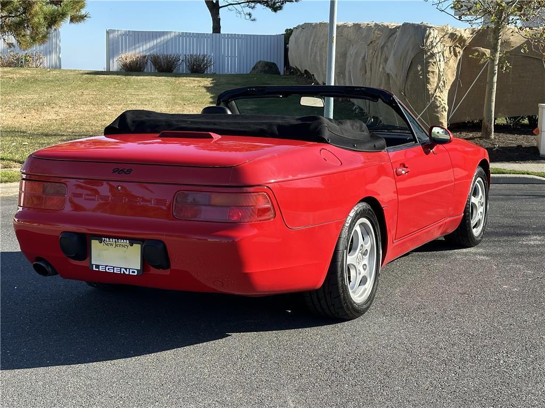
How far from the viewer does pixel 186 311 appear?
446 cm

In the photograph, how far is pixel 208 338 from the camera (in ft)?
13.1

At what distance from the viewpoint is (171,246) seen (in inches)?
140

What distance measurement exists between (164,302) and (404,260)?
2.16 meters

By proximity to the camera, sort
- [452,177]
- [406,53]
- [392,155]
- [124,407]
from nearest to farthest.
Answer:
[124,407] → [392,155] → [452,177] → [406,53]

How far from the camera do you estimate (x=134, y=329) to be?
411 centimetres

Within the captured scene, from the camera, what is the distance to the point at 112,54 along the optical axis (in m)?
35.0

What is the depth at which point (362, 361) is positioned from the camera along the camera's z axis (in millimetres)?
3627

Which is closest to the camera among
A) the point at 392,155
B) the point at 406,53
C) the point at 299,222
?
the point at 299,222

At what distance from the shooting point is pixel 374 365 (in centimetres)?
358

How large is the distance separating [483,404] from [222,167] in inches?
64.9

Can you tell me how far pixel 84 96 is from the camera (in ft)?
70.7

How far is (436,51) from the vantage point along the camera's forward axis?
14.5 meters

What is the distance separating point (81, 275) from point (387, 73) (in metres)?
12.9

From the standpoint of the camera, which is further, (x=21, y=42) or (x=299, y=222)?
(x=21, y=42)

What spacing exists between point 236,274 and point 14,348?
4.32 feet

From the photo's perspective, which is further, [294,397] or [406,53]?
[406,53]

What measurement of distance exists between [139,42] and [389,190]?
3269cm

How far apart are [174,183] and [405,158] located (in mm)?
1866

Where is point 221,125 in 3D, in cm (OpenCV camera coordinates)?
(-33, -51, 452)

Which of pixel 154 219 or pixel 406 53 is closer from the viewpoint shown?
pixel 154 219

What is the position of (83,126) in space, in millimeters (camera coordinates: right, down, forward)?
(-4601, -1901, 17156)

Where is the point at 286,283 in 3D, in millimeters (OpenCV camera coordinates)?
(75, 425, 3732)
